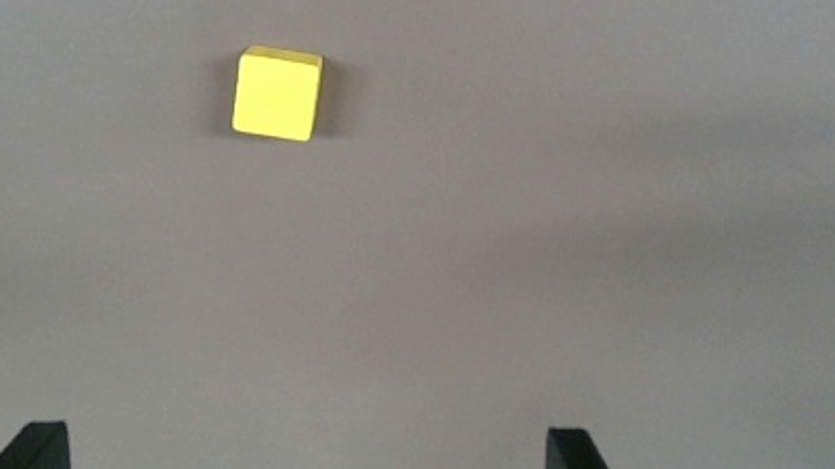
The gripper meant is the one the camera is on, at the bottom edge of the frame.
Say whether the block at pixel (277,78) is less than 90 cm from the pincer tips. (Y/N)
Y.
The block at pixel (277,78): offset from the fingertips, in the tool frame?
Left by 4.3 cm, then up by 6.7 cm, then forward by 35.0 cm.
